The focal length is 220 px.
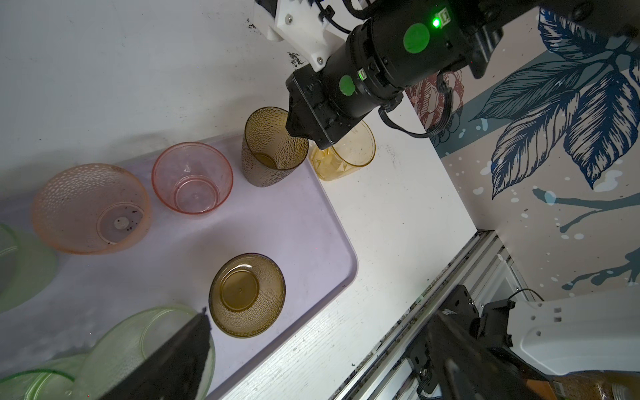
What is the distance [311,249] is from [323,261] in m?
0.027

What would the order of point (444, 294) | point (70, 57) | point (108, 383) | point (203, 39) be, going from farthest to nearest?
point (444, 294) → point (203, 39) → point (70, 57) → point (108, 383)

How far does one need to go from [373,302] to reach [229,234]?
0.831 ft

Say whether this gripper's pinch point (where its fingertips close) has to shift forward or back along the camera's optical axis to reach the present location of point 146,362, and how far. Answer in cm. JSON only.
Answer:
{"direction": "back", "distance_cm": 2.6}

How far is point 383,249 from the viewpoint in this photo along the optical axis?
41.2 centimetres

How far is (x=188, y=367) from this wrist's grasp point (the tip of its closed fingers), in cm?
4.8

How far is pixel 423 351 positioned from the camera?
0.379m

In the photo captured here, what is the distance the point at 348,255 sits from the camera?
1.226 ft

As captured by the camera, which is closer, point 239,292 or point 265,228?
point 239,292

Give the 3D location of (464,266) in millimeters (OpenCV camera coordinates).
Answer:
(323, 148, 499)

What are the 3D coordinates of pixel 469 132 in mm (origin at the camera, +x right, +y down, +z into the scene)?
(369, -144, 553)

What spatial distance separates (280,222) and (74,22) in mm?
362

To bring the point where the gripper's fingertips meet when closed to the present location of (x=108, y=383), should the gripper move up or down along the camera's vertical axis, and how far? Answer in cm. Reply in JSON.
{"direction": "down", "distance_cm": 6.1}

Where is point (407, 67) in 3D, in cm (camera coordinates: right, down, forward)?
(6.0, -8.0, 15.2)

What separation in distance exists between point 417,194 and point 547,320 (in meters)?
0.271

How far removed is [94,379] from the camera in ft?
0.462

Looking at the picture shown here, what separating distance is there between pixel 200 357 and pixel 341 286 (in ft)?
0.936

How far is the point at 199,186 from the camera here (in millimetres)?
301

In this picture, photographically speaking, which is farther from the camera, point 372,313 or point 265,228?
point 372,313

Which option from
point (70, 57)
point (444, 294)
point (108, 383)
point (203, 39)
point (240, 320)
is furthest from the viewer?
point (444, 294)

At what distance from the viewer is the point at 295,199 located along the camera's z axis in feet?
1.179

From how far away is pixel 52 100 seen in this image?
0.856ft

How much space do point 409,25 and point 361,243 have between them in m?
0.313

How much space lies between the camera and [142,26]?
329mm

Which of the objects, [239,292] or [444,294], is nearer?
[239,292]

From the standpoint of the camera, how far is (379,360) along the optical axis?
1.198 feet

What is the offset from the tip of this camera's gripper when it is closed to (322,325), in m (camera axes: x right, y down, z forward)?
(0.006, 0.126, 0.233)
